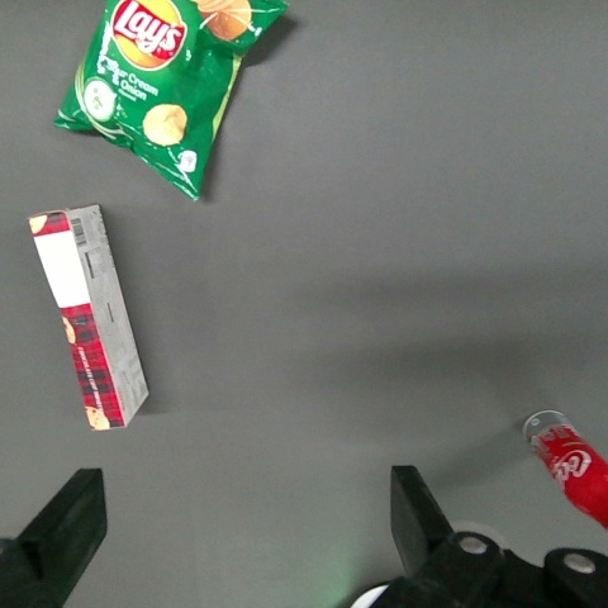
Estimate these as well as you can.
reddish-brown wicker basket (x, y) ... no reddish-brown wicker basket in view
